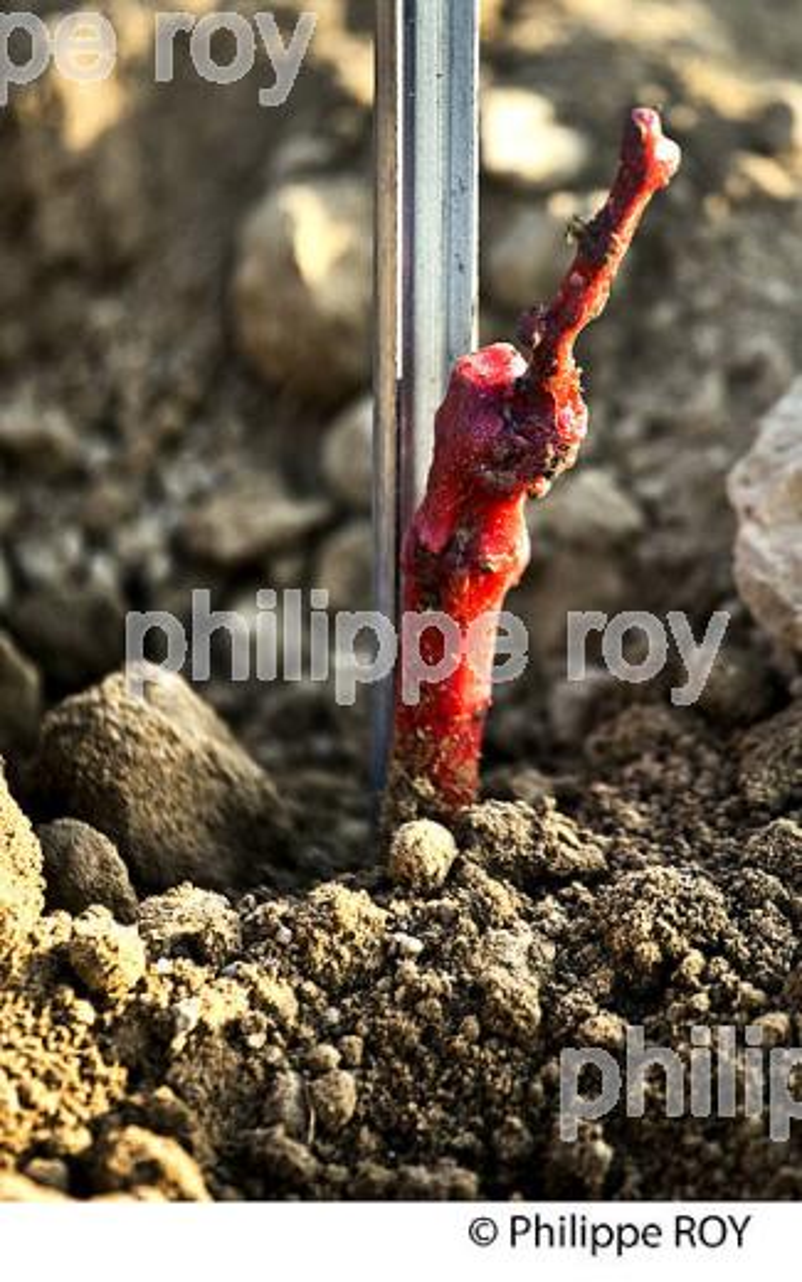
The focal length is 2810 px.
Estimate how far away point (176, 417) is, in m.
0.545
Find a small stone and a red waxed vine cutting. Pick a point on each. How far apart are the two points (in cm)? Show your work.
Small stone: at (161, 782), depth ≈ 41.5 cm
Red waxed vine cutting: at (497, 479), depth ≈ 39.1 cm
Gap in the image plane ≈ 6.5 cm
Depth gap = 41.5 − 39.1 = 2.4 cm
Straight-line distance = √(gap in the image plane² + depth gap²) = √(6.5² + 2.4²) = 6.9 cm
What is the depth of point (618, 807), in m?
0.421
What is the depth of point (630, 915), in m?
0.385
